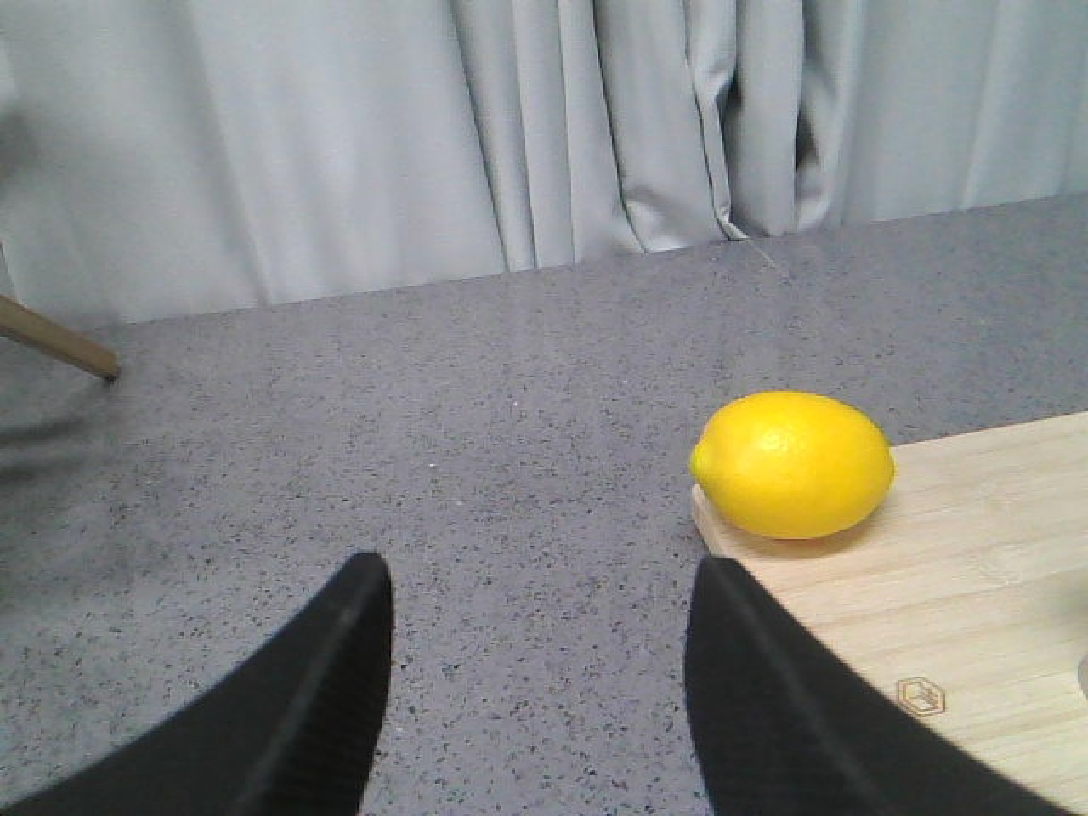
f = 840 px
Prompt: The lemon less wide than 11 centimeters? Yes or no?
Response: Yes.

